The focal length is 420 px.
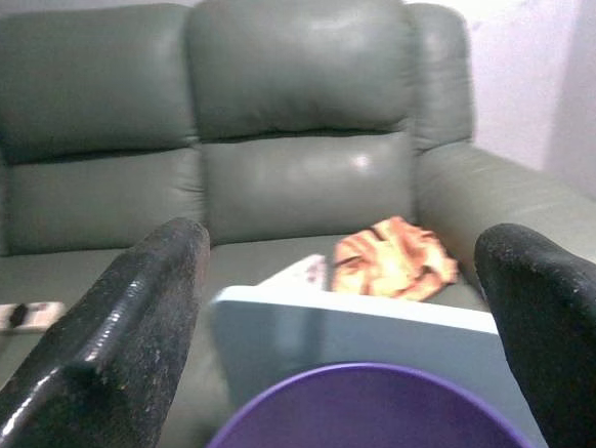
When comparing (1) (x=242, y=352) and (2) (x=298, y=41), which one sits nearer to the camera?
(1) (x=242, y=352)

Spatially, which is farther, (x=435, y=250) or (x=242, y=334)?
(x=435, y=250)

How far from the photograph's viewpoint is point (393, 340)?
0.420 metres

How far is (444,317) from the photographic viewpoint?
1.323 ft

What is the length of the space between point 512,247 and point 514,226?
13 mm

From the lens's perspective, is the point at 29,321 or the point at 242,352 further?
the point at 29,321

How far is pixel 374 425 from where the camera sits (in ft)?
1.452

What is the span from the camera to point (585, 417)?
0.065 m

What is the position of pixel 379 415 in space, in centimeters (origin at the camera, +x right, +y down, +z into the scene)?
(8.5, 20.0, 43.6)

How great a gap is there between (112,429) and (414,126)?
102.1 cm

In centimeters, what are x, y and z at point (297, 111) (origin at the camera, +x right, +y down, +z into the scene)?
(-0.2, -26.0, 95.5)

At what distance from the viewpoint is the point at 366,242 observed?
2.853 ft

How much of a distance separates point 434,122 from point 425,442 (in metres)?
0.761

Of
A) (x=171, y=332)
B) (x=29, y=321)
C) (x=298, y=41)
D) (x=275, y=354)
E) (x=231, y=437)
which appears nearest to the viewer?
(x=171, y=332)

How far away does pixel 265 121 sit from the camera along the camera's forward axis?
0.974 metres

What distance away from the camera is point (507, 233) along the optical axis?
9.3 centimetres

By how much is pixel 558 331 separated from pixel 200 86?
0.992 metres

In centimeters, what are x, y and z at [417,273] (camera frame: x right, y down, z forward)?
(22.8, 9.4, 79.3)

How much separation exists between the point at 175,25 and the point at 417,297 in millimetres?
819

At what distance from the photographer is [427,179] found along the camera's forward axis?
95.0 cm

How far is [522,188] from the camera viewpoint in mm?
797

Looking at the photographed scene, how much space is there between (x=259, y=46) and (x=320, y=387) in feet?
2.479

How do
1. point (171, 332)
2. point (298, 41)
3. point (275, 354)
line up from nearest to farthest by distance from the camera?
point (171, 332), point (275, 354), point (298, 41)
